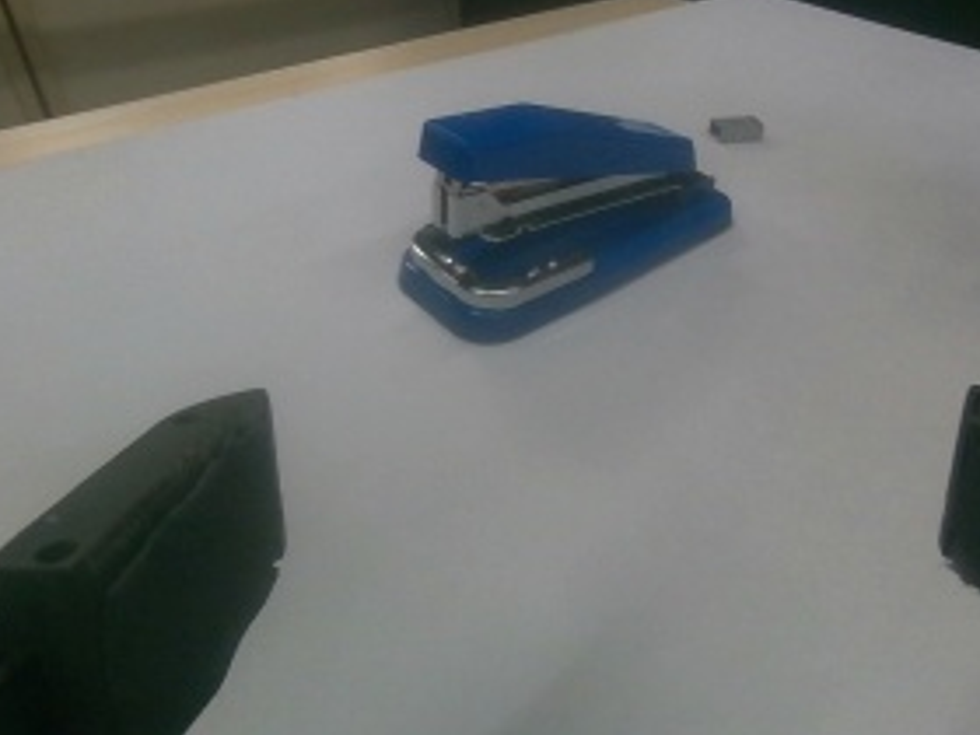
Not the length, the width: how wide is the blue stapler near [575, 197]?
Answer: Close to 69 mm.
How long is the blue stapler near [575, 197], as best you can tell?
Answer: It's 108 mm long.
